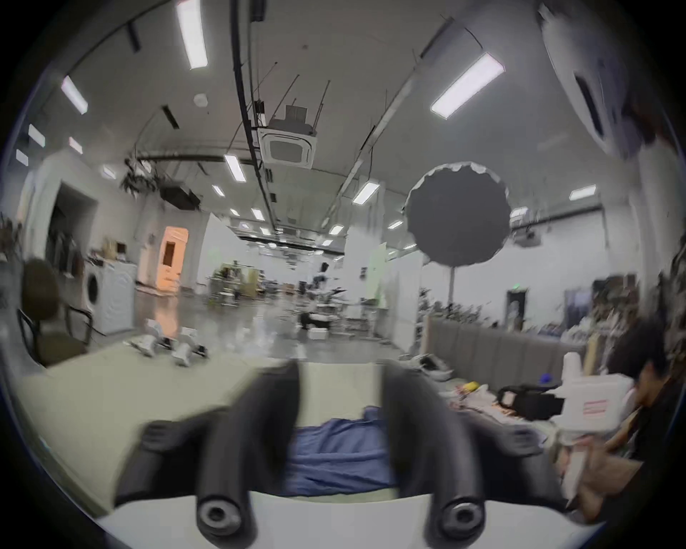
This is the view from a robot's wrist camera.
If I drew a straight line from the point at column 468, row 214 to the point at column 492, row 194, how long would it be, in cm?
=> 23.0
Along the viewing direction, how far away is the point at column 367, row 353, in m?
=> 3.172
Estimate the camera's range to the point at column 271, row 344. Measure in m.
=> 3.040
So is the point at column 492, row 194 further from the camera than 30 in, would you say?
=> yes
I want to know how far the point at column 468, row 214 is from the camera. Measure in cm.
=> 122.9
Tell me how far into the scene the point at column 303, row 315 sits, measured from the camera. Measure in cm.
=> 438.9
